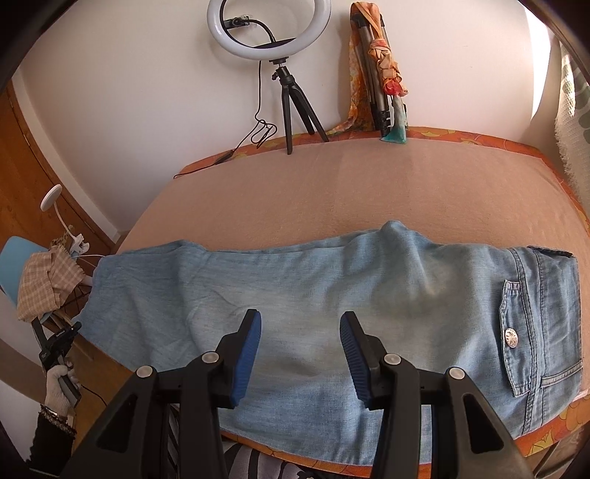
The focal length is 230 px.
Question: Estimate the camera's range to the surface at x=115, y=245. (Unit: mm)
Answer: It's 1386 mm away.

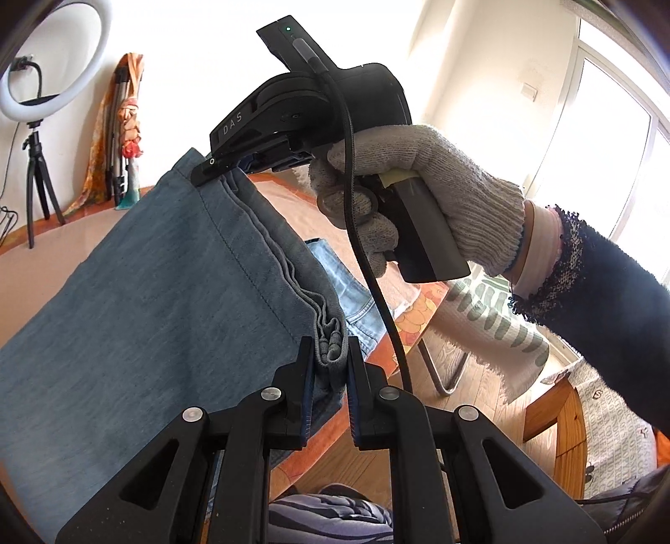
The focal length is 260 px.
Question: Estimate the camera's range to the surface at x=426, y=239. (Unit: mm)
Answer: It's 138 mm away.

